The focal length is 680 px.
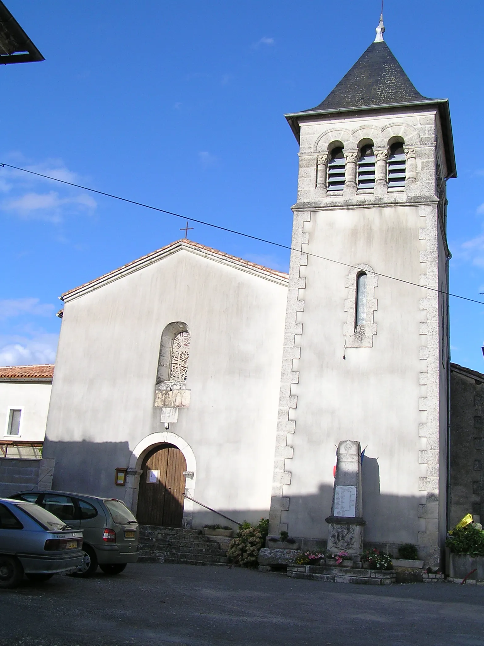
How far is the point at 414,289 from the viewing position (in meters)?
16.1

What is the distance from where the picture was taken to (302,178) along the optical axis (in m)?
17.8

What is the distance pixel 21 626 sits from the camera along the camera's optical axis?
258 inches

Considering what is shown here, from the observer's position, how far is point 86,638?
249 inches

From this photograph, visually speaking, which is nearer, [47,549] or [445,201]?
[47,549]

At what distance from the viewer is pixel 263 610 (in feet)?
28.8

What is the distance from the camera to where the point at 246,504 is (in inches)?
645

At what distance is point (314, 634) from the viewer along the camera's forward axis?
7.34m

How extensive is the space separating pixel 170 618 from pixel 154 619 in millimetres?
210

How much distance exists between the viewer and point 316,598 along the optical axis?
10305mm

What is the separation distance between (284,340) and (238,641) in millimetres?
10191

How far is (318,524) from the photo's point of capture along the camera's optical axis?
48.8ft

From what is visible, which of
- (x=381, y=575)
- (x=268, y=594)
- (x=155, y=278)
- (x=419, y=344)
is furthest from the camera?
(x=155, y=278)

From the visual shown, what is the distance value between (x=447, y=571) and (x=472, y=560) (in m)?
0.57

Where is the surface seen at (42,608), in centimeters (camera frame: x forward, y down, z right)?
(757, 319, -223)

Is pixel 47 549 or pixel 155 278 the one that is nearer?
pixel 47 549

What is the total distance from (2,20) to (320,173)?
34.9 feet

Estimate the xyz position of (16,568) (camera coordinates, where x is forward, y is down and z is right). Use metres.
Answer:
(8.91, 3.22, -2.96)

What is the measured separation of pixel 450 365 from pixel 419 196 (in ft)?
14.8

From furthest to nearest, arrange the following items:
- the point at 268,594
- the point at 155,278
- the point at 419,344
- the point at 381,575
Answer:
the point at 155,278
the point at 419,344
the point at 381,575
the point at 268,594

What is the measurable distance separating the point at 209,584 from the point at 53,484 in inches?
309

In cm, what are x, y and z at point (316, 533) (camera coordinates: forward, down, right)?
(1484, 461, 164)

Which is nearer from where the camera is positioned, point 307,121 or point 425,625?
point 425,625
